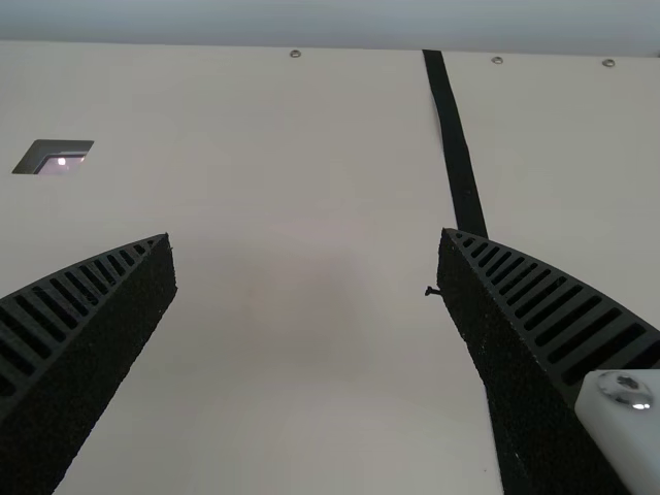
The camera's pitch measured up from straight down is 36°.
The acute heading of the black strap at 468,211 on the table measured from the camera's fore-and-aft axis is 2°.
